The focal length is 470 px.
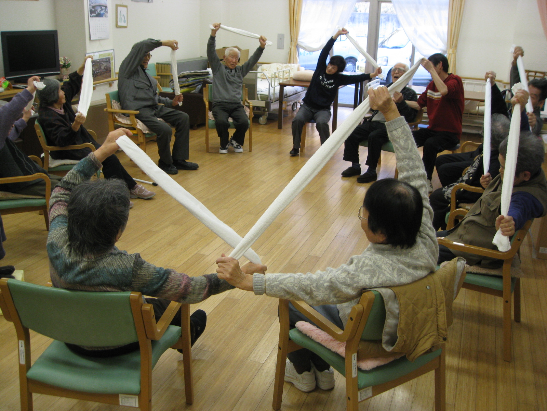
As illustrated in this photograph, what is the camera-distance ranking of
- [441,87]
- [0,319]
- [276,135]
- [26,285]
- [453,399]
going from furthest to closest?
[276,135] → [441,87] → [0,319] → [453,399] → [26,285]

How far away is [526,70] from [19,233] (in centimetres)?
677

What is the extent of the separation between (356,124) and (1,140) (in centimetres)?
215

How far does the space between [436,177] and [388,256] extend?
3.92 m

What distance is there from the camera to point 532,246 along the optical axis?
352cm

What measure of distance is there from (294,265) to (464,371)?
1.25 metres

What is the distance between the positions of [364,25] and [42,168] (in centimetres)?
662

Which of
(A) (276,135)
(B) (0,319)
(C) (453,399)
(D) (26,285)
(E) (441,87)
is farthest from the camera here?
(A) (276,135)

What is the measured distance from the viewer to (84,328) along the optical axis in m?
1.43

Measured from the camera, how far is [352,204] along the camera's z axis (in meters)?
4.28

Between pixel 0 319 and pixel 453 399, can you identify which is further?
pixel 0 319

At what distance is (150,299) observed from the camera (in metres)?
1.86

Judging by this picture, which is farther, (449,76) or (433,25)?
(433,25)

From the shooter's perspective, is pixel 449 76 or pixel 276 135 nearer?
pixel 449 76

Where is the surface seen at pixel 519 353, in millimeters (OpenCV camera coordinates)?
(1240, 742, 2348)

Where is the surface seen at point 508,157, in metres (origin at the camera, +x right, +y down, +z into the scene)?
(1.13, -0.23, 2.25)

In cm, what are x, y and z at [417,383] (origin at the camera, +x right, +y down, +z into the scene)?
(66, 81, 213)

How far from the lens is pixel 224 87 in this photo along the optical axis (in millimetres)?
5707

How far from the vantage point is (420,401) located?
2023mm

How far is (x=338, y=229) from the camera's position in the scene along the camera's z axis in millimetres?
3725

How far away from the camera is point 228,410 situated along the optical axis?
194 cm

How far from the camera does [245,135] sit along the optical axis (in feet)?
22.4

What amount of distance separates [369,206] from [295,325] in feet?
2.11
